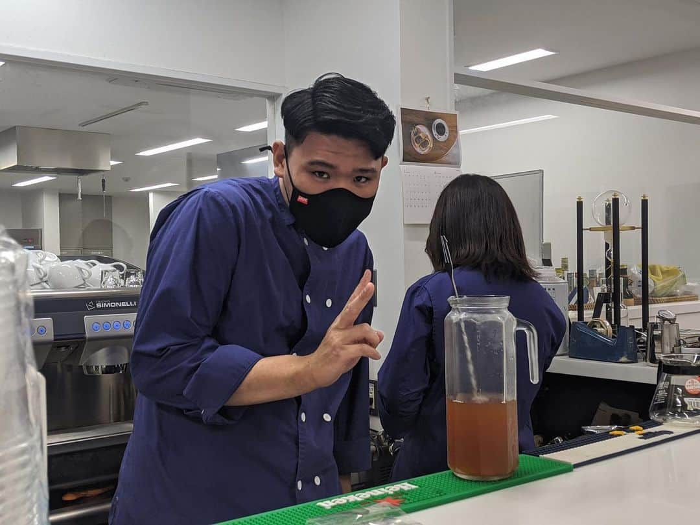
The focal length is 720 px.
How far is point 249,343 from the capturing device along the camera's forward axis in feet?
4.16

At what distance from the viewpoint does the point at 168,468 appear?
4.12 ft

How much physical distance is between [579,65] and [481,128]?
873 mm

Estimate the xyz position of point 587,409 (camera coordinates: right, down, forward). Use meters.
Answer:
(0.86, 0.53, 2.61)

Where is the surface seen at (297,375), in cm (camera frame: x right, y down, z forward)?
(-8, 18, 111)

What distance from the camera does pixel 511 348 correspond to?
107cm

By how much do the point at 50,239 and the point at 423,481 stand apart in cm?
217

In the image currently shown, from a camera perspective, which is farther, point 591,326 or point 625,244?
point 625,244

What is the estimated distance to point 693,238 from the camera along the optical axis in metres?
5.36

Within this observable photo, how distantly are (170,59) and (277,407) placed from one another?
77.3 inches

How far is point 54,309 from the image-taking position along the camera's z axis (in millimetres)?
1974

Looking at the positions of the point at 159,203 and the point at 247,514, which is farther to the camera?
the point at 159,203

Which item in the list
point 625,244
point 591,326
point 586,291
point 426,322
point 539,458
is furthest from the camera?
point 625,244

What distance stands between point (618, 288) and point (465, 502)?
1977mm

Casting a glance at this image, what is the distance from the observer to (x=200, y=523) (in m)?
1.26

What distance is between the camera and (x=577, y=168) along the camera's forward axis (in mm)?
5926

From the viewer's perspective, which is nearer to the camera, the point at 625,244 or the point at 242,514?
the point at 242,514

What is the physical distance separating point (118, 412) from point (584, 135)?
4.69 m

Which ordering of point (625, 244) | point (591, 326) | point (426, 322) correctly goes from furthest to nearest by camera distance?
point (625, 244) → point (591, 326) → point (426, 322)

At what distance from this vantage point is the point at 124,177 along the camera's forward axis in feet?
9.69

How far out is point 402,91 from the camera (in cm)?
274

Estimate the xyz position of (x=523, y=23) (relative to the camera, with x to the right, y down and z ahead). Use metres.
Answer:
(1.06, -1.46, 4.37)

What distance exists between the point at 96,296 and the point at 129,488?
899 mm
